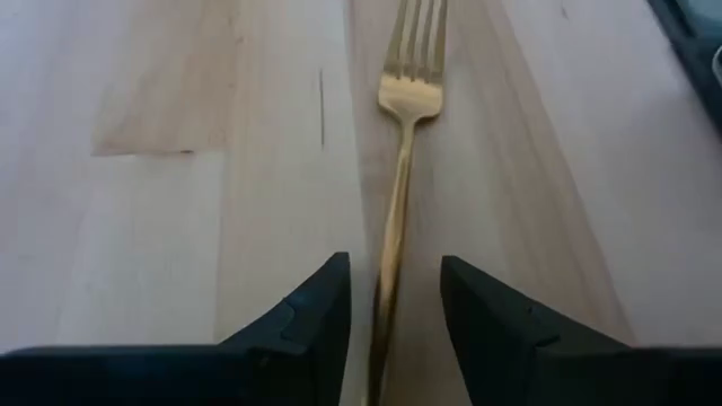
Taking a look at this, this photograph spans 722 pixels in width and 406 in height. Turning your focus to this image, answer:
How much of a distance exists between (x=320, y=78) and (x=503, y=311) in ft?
0.350

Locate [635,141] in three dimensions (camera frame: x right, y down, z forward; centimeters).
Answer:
(10.2, -2.4, 13.6)

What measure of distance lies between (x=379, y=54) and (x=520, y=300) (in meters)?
0.109

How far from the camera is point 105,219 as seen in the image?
0.114 m

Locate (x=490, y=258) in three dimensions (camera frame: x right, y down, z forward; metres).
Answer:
(0.040, 0.017, 0.115)

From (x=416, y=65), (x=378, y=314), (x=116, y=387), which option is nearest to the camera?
(x=116, y=387)

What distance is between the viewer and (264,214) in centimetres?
11.7

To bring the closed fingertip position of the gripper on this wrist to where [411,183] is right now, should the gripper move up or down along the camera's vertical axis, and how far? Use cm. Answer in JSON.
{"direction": "up", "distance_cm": 2.7}

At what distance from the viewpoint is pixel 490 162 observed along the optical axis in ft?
0.421

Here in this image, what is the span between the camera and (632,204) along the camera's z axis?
12.6cm

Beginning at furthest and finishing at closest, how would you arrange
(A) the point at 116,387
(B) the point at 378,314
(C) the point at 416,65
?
(C) the point at 416,65, (B) the point at 378,314, (A) the point at 116,387

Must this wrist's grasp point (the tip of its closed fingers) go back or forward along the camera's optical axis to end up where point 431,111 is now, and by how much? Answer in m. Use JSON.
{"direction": "forward", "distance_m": 0.024}

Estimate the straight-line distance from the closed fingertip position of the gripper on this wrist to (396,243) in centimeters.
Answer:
1.0

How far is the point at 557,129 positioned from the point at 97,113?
0.167 m

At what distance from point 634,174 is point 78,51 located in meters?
0.211

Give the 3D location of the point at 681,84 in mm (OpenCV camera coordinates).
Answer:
(130, -50, 148)

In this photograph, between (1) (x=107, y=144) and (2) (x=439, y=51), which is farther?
(2) (x=439, y=51)

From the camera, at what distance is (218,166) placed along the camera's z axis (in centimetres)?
12.3

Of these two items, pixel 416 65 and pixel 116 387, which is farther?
pixel 416 65

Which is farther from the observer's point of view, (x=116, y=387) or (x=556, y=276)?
(x=556, y=276)

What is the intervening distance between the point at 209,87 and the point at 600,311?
153mm

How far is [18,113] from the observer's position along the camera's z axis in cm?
12.6

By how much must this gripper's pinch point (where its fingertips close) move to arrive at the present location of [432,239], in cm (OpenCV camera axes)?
(1.2, -0.8, 0.7)

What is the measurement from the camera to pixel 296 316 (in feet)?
0.221

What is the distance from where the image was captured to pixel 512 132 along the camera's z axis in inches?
5.27

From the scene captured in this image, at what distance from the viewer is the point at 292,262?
0.112m
